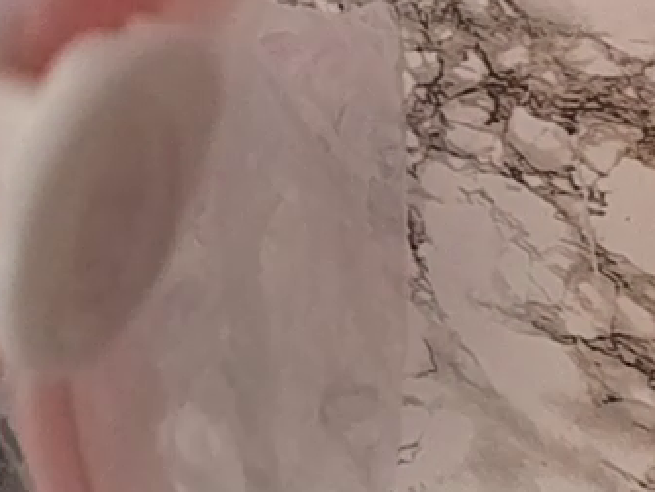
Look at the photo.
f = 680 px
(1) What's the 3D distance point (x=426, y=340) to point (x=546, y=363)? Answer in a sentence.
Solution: I get 0.059 metres.
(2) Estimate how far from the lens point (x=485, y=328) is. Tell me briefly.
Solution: Looks like 0.298 metres.
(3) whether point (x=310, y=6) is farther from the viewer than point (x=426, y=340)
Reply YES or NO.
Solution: YES
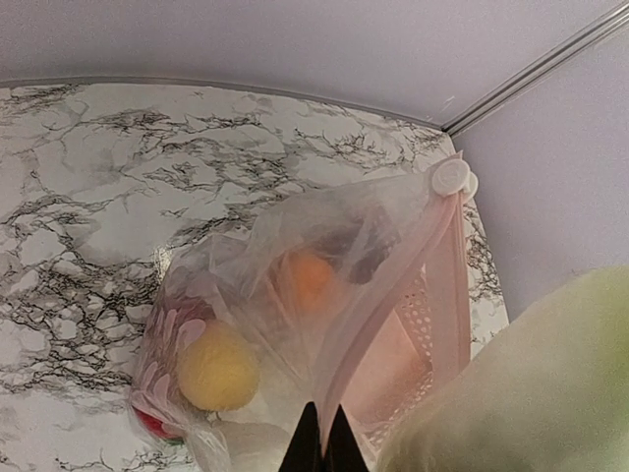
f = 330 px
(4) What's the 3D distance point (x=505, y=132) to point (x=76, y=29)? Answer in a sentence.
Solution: I get 0.870 metres.
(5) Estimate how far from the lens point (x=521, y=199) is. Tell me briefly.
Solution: Looks like 0.675 metres.
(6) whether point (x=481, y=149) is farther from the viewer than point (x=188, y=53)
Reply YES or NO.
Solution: YES
